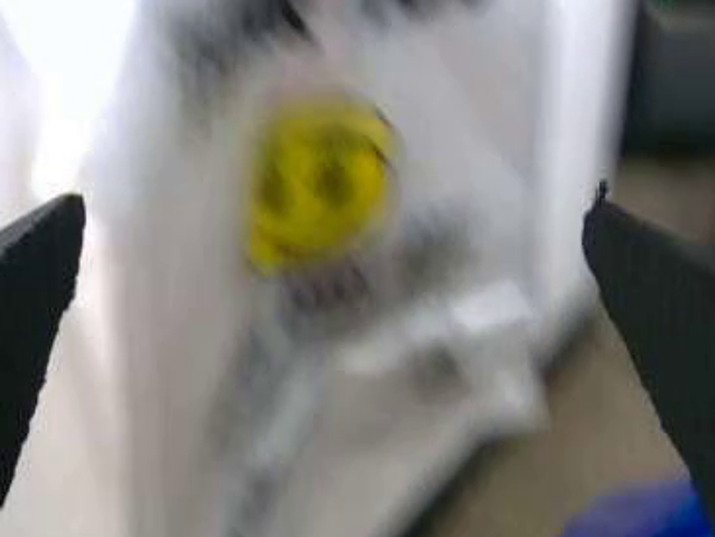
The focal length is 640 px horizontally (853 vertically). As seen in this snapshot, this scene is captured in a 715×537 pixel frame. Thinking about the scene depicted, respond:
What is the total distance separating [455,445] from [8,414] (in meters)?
0.38

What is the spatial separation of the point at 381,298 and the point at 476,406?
10.6cm

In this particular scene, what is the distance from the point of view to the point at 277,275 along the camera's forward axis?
12.01 inches

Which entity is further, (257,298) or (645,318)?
(257,298)

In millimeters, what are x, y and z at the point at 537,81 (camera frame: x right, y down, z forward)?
(103, -82, 376)

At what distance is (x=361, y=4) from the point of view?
1.029 feet

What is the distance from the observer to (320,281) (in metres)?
0.34

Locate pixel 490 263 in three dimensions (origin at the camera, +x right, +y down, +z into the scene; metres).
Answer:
(0.082, -0.003, 0.407)

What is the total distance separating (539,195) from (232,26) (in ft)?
0.74

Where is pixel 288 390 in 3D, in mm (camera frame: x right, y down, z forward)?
(-36, 48, 334)

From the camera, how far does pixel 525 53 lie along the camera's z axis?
367mm

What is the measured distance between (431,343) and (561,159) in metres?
0.12

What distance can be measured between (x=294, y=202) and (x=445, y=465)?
0.664 feet

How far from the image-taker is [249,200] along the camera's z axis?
28.2cm

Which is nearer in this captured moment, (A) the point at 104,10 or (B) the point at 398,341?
(A) the point at 104,10

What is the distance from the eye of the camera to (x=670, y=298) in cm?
10.8

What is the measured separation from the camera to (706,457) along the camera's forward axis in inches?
4.01

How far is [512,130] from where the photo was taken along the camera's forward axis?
0.38m

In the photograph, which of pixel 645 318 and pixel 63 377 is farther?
pixel 63 377

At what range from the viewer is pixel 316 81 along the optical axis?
30.2cm

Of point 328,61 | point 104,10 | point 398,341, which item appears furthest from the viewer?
point 398,341

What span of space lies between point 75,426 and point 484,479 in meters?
0.28

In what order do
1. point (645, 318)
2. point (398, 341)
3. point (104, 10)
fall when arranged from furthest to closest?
point (398, 341) → point (104, 10) → point (645, 318)
